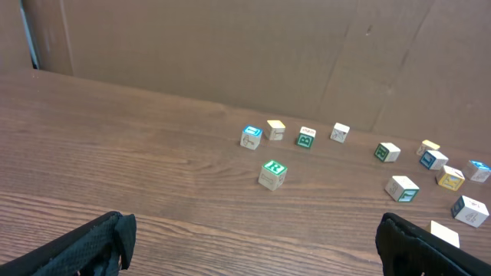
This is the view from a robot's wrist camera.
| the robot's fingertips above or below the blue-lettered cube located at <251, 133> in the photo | Below |
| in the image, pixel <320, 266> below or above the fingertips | Below |
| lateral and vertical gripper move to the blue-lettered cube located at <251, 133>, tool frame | Right 9mm, then down 116mm |
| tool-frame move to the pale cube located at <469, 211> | Right 337mm, then down 189mm, then forward 216mm |
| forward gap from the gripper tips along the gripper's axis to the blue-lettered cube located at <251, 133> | 338mm |
